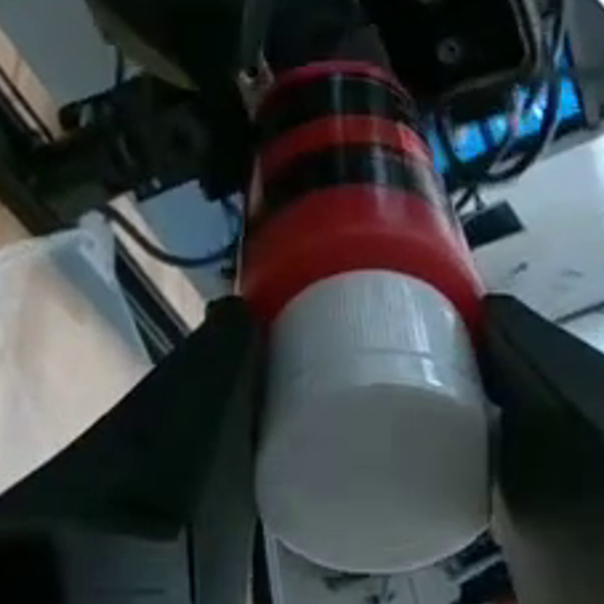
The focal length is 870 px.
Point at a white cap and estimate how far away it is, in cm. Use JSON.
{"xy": [373, 440], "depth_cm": 8.6}
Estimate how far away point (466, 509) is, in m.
0.089
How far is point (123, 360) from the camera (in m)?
0.703
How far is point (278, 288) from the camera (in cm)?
10.3
